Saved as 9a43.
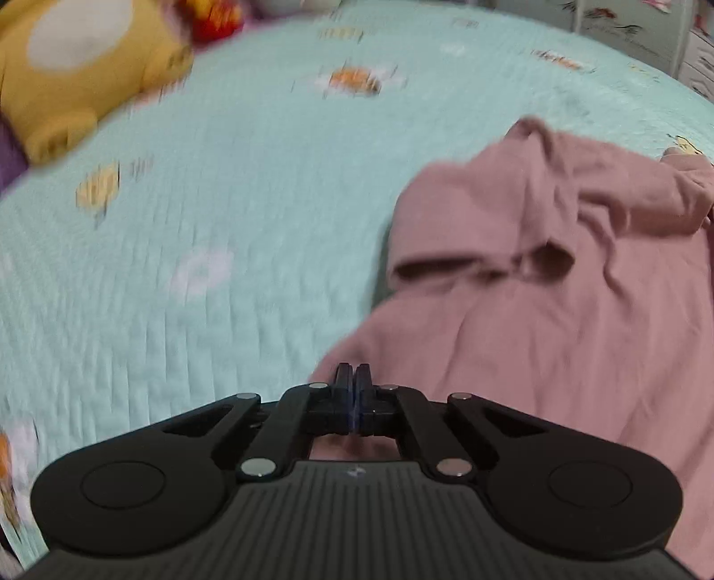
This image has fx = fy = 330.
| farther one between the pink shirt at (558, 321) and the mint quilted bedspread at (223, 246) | The mint quilted bedspread |
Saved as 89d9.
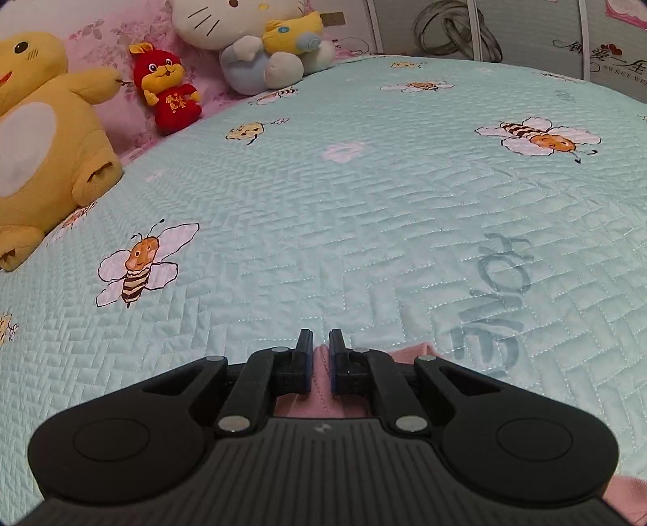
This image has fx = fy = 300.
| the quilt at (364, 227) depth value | 21.9 cm |
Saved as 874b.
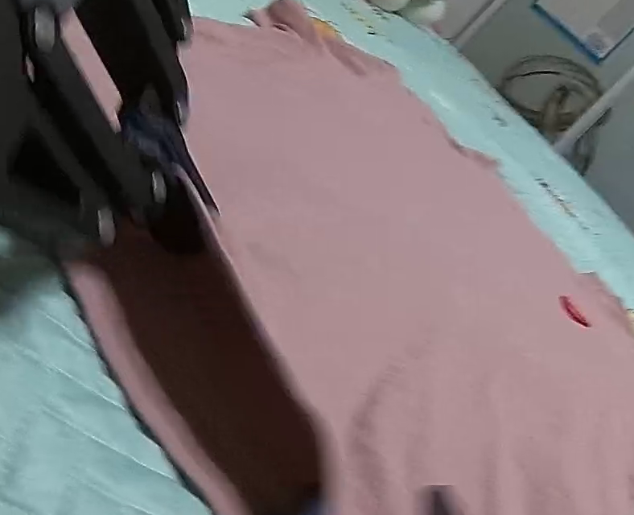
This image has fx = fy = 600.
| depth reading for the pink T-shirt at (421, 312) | 30.5 cm |
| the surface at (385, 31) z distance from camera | 114.5 cm |
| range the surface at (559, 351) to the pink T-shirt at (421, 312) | 14.9 cm |
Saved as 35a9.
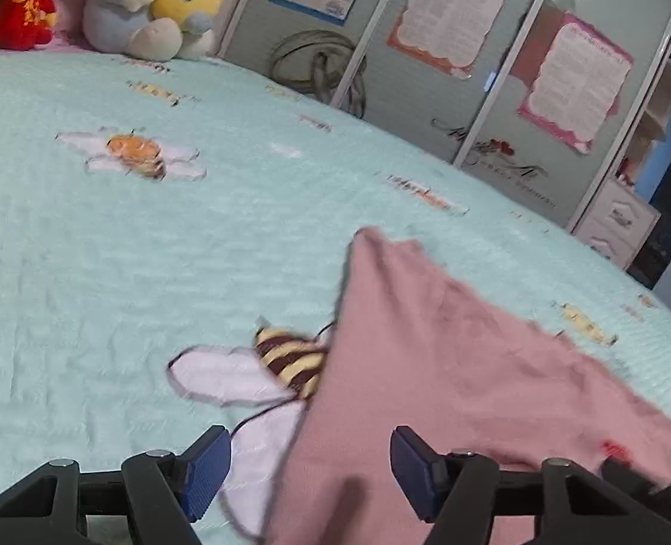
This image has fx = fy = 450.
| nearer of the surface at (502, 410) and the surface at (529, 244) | The surface at (502, 410) |
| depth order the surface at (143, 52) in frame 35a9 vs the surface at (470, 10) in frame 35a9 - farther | The surface at (470, 10) in frame 35a9 |
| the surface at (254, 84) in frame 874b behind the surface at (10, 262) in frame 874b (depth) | 24.7 cm |
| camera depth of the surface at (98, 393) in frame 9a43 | 15.9 cm |
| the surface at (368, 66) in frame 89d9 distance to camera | 78.4 cm |
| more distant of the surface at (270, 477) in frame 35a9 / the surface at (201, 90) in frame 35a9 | The surface at (201, 90) in frame 35a9 |
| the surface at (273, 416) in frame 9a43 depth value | 7.9 cm |
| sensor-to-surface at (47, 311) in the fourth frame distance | 17.6 cm |
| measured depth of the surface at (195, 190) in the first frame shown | 26.4 cm |
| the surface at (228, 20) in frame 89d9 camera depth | 66.2 cm |
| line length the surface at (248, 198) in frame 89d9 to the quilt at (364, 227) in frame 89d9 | 14.1 cm |
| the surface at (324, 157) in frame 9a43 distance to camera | 27.2 cm |
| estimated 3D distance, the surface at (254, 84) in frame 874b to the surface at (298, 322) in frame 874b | 24.0 cm |
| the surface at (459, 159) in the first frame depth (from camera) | 25.9 cm |
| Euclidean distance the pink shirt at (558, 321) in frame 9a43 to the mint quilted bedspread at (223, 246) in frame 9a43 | 22.1 cm |
